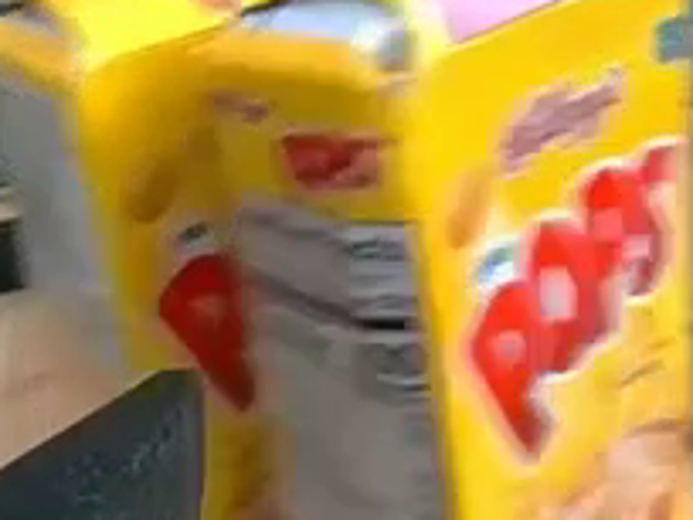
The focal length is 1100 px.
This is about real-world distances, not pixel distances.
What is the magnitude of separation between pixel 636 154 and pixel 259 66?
0.242 ft

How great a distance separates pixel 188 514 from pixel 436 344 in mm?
74

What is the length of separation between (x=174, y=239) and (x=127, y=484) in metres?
0.12

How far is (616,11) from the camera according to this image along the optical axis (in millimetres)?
182

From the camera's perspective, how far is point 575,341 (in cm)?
19.3

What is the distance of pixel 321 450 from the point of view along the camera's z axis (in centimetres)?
19.1

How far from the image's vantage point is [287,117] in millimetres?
160

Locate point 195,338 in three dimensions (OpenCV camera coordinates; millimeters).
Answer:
(-28, 14, 207)

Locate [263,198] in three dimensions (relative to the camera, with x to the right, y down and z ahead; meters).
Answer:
(-0.013, -0.010, 0.172)

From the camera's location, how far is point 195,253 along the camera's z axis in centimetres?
20.1

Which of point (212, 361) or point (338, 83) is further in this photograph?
point (212, 361)

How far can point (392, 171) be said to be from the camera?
15.2 centimetres

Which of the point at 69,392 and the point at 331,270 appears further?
the point at 69,392

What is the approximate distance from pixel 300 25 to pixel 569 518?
4.08 inches

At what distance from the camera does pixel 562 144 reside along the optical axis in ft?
0.58

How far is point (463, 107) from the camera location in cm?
15.7

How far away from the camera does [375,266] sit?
160 millimetres

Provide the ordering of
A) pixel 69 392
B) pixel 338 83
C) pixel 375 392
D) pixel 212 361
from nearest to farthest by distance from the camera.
pixel 338 83, pixel 375 392, pixel 212 361, pixel 69 392

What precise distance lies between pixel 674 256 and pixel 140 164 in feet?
0.34

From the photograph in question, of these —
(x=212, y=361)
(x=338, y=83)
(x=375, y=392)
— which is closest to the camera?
(x=338, y=83)

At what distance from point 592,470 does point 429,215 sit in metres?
0.07

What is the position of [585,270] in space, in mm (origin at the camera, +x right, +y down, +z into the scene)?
(41, 2, 190)
